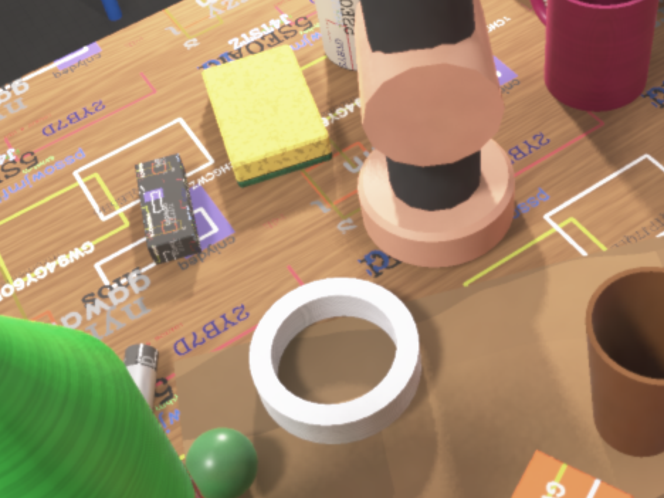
how far apart the point at (467, 165) and the mug at (593, 36)
(Unit: cm) Format: JSON Answer: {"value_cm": 14.0}
From the camera's point of view, which is nearer: the mug at (593, 36) or the ball at (222, 464)? Format: JSON Answer: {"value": "ball"}
Give the depth of the box at (166, 209) relative to the camera. (Unit: cm) Format: JSON Answer: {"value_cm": 66.5}
The point at (369, 292) vs the point at (654, 430), which is nearer the lens? Format: JSON Answer: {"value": "point at (654, 430)"}
how about the point at (546, 165), is it farther than 30 centimeters from the camera
Format: JSON Answer: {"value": true}
Which is closest to the camera between the point at (467, 165) and the point at (632, 413)? Format: JSON Answer: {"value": "point at (632, 413)"}
Determine whether the point at (589, 65) is located at a distance greater than 30 centimeters from the camera. Format: JSON Answer: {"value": true}
How far from the box at (166, 209) is the ball at (222, 464)? (Unit: cm) Format: JSON Answer: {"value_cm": 21.0}
